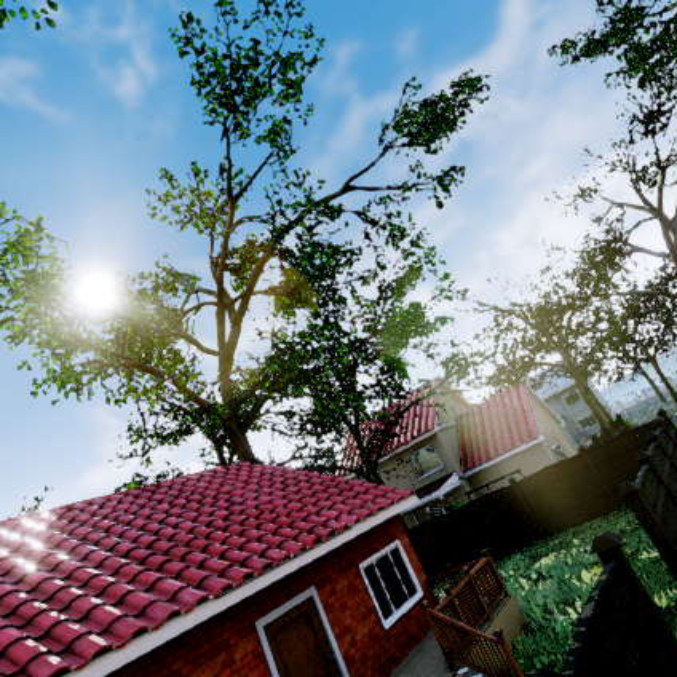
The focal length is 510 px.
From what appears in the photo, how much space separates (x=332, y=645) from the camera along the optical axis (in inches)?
410

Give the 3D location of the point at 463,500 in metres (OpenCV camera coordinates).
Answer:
(7.36, 9.40, 30.92)

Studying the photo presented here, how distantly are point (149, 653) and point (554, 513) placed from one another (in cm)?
1655

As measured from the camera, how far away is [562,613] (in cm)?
1197

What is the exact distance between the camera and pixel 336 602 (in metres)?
11.1

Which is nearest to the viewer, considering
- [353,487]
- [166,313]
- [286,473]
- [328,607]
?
[328,607]

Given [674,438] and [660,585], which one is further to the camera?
[674,438]

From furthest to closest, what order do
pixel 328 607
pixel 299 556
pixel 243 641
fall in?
pixel 328 607
pixel 299 556
pixel 243 641

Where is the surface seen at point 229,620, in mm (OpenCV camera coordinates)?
(-1885, 4788, 9080)

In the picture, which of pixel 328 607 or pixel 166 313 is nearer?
pixel 328 607

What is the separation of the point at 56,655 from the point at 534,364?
108 feet

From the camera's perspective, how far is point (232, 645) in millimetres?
8891

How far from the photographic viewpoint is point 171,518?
11727mm

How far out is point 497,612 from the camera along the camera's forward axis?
11794mm

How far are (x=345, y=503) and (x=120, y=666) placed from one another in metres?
7.00

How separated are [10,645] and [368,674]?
22.4ft

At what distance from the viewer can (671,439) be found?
50.3ft

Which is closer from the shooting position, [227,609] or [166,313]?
[227,609]

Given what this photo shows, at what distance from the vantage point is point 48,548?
33.1ft

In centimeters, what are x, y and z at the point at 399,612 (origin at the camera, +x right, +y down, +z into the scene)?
(142, 633, 1240)

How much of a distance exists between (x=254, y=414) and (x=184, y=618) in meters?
17.5

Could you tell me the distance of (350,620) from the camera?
1115 centimetres

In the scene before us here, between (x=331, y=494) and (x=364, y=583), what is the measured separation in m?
2.61
